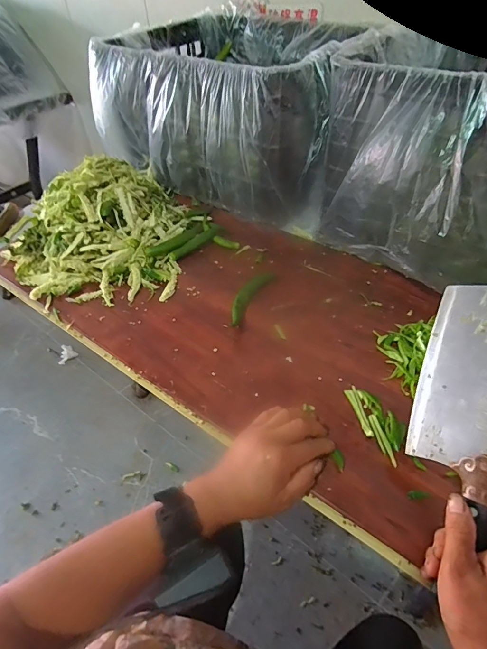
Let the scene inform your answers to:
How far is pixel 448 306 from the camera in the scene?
1.259 ft

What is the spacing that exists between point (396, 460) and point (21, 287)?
0.627 m

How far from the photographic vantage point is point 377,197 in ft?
1.628

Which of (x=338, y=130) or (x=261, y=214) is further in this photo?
(x=261, y=214)

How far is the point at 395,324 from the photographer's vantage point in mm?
519

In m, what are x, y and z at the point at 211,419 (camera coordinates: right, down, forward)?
(-0.040, 0.118, 0.447)

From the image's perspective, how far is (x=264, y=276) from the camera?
0.610 meters

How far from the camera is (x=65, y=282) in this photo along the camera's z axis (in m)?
0.611

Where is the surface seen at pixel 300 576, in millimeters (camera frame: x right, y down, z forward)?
(150, 666, 950)

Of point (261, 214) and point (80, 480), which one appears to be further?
point (80, 480)

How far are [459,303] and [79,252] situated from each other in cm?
58.3

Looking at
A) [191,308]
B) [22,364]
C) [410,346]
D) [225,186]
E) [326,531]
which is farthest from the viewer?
[22,364]

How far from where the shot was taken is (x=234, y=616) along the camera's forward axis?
892mm

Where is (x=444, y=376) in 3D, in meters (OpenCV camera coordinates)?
(0.204, 0.053, 0.364)

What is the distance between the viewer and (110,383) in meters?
1.327

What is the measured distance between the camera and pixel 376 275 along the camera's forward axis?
23.48 inches

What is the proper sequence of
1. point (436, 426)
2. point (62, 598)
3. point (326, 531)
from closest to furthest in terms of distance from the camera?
point (62, 598), point (436, 426), point (326, 531)

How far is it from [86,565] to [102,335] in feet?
1.016

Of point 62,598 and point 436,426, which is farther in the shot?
point 436,426

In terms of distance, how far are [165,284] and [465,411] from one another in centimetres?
45.1

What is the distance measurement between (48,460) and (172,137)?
1.063 meters

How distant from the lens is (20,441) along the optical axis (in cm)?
121.8

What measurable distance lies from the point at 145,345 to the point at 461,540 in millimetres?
417
